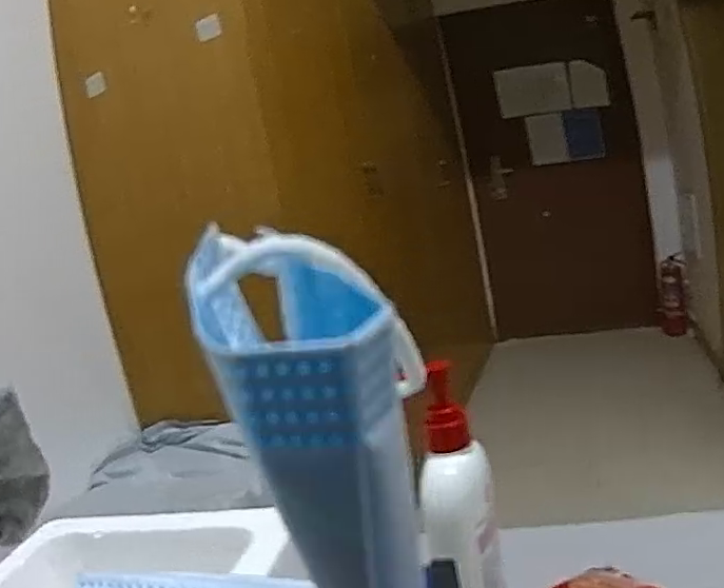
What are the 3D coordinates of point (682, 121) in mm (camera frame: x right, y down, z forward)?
(1555, -917, 2861)

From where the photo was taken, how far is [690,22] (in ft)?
7.538

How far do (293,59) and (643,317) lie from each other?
9.364 feet

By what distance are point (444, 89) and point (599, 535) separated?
3.424m

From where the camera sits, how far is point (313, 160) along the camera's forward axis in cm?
168.4

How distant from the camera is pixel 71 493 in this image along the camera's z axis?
56.48 inches

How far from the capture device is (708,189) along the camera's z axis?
2486 millimetres

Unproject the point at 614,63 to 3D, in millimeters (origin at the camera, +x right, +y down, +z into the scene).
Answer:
(1437, -1404, 3427)

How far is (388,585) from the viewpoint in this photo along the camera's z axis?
0.067m

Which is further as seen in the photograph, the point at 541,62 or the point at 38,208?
the point at 541,62

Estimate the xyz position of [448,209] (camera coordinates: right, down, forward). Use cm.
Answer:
(43.3, -43.7, 325.9)

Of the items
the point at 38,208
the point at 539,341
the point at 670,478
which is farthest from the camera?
the point at 539,341

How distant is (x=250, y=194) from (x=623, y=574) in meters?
1.249

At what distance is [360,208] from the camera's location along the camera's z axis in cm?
199.6

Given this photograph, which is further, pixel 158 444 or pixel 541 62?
pixel 541 62

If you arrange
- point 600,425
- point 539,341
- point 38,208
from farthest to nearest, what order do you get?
point 539,341
point 600,425
point 38,208

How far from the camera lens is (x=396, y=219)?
7.658 ft

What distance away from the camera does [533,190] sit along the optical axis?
373.6cm

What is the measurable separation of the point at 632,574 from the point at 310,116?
1.493m

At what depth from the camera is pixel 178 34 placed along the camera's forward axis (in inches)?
57.29

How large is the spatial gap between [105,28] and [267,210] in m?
0.691

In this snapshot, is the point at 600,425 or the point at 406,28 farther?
the point at 406,28

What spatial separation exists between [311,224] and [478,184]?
2419 millimetres
